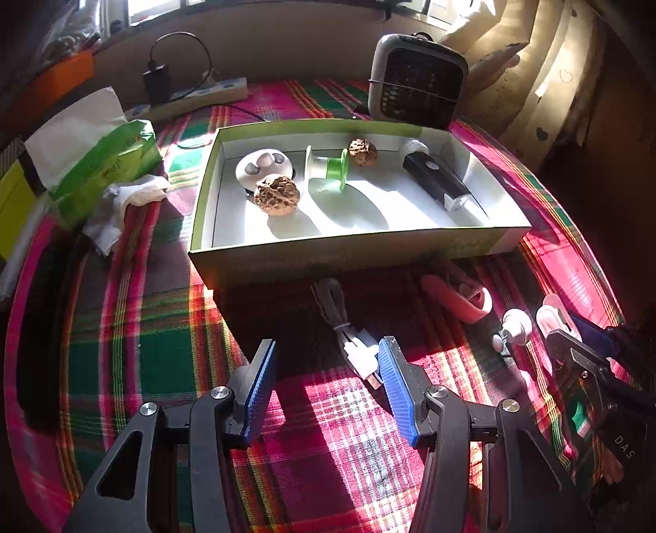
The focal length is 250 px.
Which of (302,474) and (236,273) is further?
(236,273)

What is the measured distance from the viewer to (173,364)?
114 mm

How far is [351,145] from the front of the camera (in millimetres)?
197

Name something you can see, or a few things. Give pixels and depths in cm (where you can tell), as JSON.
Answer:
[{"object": "green spool", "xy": [331, 169], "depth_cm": 17.3}, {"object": "black torch", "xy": [439, 185], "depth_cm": 18.2}, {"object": "grey fan heater", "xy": [416, 82], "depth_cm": 21.4}, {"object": "green-and-white box", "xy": [349, 254], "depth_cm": 13.3}, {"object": "green tissue pack", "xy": [99, 164]}, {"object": "power strip", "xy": [197, 96], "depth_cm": 27.5}]

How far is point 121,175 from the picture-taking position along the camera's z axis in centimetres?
16.5

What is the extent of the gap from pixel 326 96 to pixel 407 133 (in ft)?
0.67

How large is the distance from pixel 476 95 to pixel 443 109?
0.52 m

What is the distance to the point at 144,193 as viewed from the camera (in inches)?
5.94

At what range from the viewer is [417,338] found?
13.5 cm

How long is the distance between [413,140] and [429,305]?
0.16 m

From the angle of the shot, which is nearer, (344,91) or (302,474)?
(302,474)

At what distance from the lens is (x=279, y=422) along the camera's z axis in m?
0.11

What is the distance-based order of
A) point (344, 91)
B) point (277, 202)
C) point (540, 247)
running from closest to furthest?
point (277, 202) < point (540, 247) < point (344, 91)

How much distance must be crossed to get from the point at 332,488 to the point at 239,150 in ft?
0.85

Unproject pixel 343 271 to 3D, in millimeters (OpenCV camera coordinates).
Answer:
(9, -5, 147)

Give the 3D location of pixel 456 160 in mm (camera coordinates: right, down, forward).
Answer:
(137, -126, 221)

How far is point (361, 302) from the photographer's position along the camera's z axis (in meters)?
0.14

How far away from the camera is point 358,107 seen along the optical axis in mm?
294
